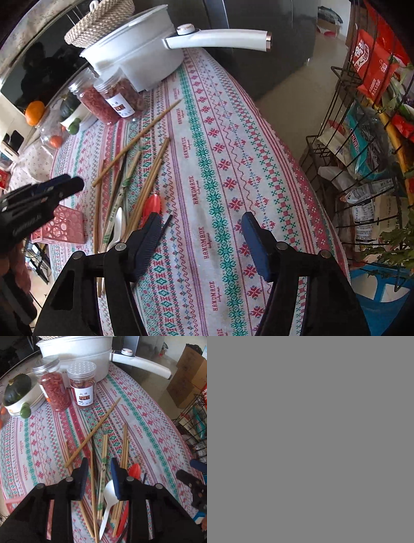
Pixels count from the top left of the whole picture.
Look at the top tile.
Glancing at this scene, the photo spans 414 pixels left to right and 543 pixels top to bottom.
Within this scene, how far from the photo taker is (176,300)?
15.7 centimetres

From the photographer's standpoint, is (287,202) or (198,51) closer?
(287,202)

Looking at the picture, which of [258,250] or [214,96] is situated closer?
[258,250]

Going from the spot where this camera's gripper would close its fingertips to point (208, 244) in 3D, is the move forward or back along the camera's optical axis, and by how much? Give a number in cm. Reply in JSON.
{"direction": "forward", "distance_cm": 5.0}

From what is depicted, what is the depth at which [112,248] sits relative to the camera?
70mm

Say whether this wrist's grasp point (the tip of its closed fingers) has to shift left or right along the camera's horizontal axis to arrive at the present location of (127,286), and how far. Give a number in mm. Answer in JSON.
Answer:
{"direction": "left", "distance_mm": 34}

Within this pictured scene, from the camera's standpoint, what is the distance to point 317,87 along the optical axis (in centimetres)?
58.9

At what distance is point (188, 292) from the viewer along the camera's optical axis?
0.16 m

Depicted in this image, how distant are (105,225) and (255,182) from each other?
242mm

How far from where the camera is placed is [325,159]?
10.43 inches

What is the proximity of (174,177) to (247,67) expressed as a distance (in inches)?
17.76

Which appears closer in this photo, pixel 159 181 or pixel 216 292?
pixel 216 292

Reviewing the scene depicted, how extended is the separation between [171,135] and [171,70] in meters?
0.19

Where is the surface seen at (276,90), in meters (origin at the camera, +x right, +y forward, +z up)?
(0.350, 0.615, 0.399)

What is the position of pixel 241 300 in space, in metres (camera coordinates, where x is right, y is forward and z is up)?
(0.046, 0.140, -0.149)

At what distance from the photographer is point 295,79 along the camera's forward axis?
0.62 meters

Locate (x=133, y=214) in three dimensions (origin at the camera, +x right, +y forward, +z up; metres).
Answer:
(-0.103, 0.216, -0.059)

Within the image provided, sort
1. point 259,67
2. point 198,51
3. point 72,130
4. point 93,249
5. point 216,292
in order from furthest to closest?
1. point 259,67
2. point 198,51
3. point 72,130
4. point 93,249
5. point 216,292

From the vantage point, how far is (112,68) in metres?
0.21

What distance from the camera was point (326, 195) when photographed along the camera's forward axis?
251mm

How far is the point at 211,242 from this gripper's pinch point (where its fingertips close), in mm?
69

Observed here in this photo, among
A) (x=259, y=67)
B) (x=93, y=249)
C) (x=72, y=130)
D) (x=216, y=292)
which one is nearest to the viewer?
(x=216, y=292)

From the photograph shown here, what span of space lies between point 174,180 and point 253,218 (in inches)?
5.67

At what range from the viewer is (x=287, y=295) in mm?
43

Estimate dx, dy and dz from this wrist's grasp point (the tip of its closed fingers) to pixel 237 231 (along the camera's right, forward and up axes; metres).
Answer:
(0.040, 0.048, -0.031)

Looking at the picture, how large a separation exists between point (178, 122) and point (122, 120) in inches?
5.95

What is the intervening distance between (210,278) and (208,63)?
0.42m
